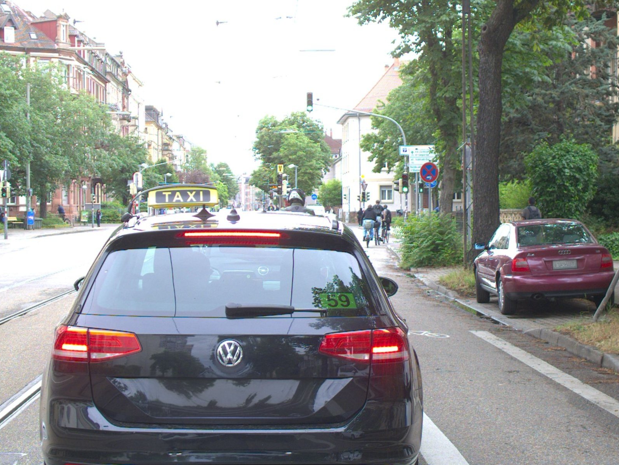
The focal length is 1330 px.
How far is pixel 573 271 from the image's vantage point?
63.6 feet

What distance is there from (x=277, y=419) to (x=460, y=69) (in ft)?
94.6

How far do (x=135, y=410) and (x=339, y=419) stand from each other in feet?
2.83

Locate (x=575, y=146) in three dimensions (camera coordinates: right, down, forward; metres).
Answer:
(7.53, -2.42, 37.71)

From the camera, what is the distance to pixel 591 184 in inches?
1460

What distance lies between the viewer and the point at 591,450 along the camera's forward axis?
876cm

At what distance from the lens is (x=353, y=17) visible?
128ft

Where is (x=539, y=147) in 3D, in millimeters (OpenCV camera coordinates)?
(7255, -2663, 41920)

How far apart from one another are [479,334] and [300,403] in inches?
462

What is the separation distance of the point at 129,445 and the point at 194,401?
1.06ft

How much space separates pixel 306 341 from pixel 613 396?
6.49 meters

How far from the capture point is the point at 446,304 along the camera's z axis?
72.8 ft

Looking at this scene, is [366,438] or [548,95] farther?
[548,95]

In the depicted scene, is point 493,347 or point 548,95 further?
point 548,95

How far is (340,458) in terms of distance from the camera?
5591 millimetres

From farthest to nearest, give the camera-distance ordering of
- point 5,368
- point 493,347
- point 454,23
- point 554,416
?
point 454,23, point 493,347, point 5,368, point 554,416

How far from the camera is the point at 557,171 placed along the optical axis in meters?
37.2

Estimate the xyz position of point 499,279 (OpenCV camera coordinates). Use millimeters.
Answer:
(3046, 742, 21291)

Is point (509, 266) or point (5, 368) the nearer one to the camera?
point (5, 368)

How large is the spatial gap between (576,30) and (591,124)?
5209 mm

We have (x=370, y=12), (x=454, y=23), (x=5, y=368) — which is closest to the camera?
(x=5, y=368)

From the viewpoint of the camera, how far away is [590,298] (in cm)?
1946

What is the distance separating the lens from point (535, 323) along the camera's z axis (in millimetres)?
18940
